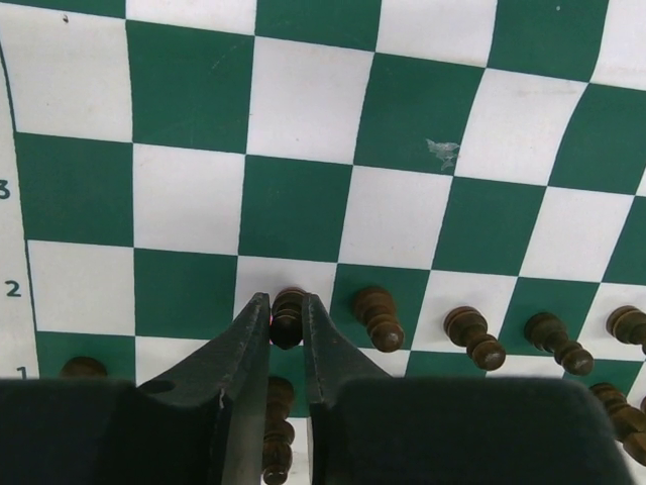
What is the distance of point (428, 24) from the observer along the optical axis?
5.49 inches

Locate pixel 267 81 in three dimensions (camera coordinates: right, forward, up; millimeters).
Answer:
(-18, 140, 51)

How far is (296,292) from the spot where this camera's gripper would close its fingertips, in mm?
16

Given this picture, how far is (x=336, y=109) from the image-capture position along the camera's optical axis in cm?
14.5

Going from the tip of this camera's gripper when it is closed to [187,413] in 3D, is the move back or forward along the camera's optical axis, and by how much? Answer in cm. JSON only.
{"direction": "back", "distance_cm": 10.5}

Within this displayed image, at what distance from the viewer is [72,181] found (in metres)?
0.143

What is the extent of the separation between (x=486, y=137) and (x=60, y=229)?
0.499 ft

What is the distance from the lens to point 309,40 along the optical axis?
0.448 ft

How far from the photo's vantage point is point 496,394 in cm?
3.4

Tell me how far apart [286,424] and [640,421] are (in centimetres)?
14.8

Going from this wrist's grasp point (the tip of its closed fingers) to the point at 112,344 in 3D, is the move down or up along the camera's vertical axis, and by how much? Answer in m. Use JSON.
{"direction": "down", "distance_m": 0.019}

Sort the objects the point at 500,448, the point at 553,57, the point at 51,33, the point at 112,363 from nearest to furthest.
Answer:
1. the point at 500,448
2. the point at 51,33
3. the point at 553,57
4. the point at 112,363

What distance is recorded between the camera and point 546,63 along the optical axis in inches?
5.83

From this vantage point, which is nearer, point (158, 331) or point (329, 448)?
point (329, 448)

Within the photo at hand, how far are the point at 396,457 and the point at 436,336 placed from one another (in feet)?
0.521

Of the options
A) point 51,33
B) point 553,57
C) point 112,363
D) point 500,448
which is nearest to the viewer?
point 500,448

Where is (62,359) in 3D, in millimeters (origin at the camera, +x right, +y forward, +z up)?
(-102, 166, -46)

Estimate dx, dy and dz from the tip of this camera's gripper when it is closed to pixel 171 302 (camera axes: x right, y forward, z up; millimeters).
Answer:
(-45, 15, -2)

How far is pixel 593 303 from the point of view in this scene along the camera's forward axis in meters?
0.186

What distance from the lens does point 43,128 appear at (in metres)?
0.136

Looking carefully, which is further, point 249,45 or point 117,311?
point 117,311

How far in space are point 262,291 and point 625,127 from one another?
14.4 cm

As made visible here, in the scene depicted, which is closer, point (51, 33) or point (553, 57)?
point (51, 33)

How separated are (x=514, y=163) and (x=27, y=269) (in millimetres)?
179

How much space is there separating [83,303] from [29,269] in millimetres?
22

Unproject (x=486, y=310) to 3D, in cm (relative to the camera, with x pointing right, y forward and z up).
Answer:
(6.7, 18.1, -2.8)

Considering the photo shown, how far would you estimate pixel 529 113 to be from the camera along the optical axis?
15.4 cm
